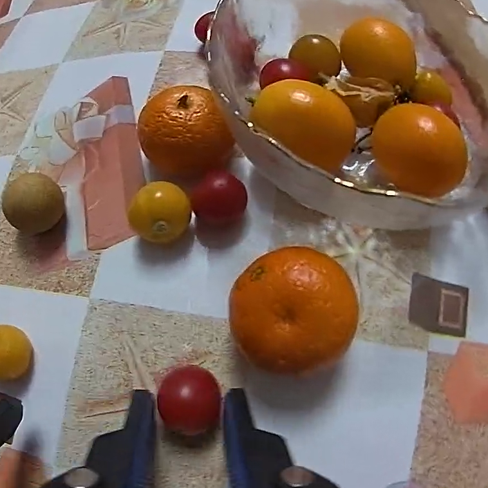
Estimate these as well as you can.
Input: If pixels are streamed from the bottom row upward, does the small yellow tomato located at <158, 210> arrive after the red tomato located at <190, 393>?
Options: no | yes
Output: yes
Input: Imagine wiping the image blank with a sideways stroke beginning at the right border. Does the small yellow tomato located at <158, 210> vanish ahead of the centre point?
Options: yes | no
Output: no
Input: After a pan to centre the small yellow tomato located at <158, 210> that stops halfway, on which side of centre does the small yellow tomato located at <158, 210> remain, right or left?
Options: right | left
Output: left
